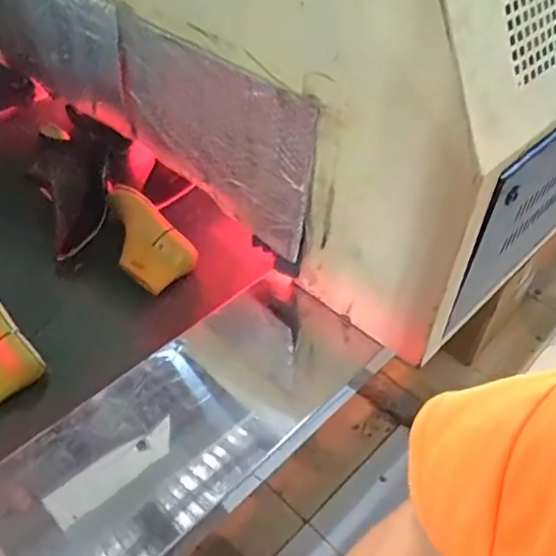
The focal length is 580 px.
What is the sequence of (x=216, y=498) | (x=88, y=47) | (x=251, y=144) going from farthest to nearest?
(x=216, y=498)
(x=88, y=47)
(x=251, y=144)

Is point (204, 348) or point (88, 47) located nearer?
point (88, 47)

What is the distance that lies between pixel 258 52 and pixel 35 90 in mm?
790

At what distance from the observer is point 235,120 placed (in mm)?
819

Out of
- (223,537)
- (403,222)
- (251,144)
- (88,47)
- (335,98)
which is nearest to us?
(335,98)

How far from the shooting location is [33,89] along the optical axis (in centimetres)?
128.2

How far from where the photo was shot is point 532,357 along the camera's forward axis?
1.815 metres

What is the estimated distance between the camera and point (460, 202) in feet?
2.224

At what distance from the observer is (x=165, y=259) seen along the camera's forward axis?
0.935m

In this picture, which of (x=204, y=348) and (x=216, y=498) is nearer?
(x=204, y=348)

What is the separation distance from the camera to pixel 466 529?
0.266 meters

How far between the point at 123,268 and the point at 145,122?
0.822 ft

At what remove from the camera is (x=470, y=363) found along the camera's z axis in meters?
1.758

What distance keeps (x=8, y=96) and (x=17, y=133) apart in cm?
38.0

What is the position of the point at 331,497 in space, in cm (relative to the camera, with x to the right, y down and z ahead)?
(13.5, 55.4, 146.0)

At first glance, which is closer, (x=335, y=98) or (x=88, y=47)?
(x=335, y=98)

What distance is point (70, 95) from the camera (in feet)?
3.805

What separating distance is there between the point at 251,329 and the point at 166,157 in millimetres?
359

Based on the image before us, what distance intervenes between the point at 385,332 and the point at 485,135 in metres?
0.357

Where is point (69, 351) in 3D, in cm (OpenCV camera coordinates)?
(-38.2, 13.5, 106.0)

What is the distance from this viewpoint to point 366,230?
2.538 feet

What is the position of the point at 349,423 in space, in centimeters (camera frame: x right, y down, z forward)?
(19.5, 39.8, 157.9)

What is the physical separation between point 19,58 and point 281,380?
0.877m
